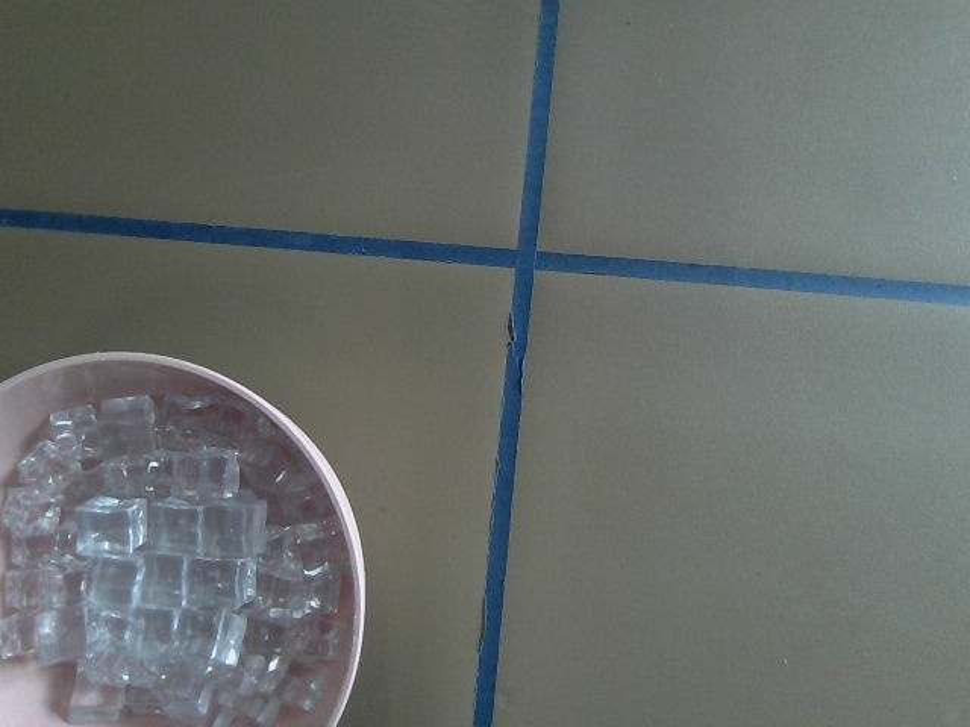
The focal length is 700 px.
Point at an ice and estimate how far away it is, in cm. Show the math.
Pixel: (112, 526)
Endpoints: (78, 525), (146, 525)
Apparent span = 146 - 78 = 68 px
Physical span ~ 3.0 cm
Distance = focal length * physical span / apparent span = 700 * 3.0 / 68 = 30.9 cm
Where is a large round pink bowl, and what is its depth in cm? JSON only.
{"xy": [35, 692], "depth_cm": 33.0}
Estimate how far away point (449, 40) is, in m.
0.383
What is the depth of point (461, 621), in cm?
37.0
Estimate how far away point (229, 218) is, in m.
0.385
